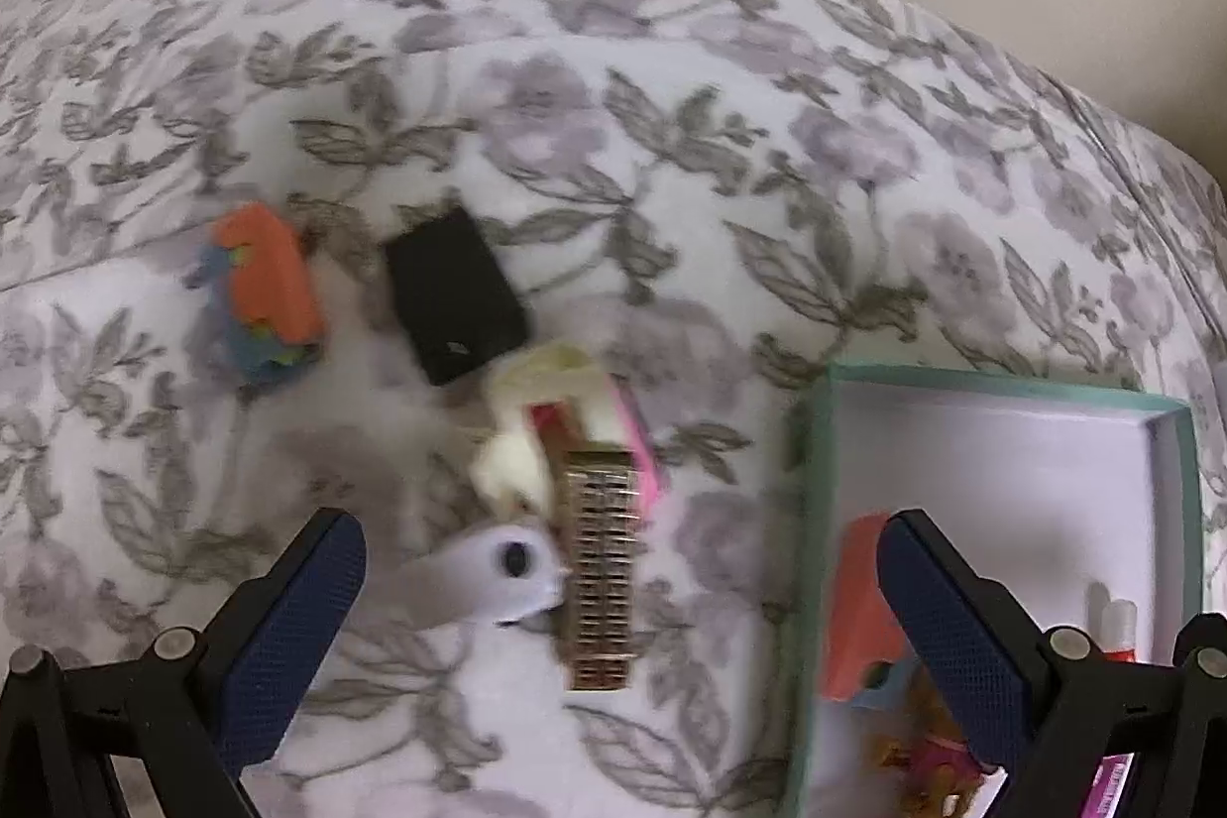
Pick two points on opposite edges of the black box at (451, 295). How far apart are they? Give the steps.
Real span ≈ 4.0 cm
Edge pixels: (398, 323), (502, 270)
Span in pixels = √((502 − 398)² + (323 − 270)²) = 117 px
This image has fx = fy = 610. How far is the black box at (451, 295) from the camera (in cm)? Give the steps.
Distance = focal length × real span ÷ span in pixels = 610 × 4.0 ÷ 117 = 20.9 cm
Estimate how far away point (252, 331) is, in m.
0.20
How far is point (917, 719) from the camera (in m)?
0.17
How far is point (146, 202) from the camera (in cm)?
23.2
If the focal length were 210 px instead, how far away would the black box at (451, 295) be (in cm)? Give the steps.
Distance = focal length × real span ÷ span in pixels = 210 × 4.0 ÷ 117 = 7.2 cm
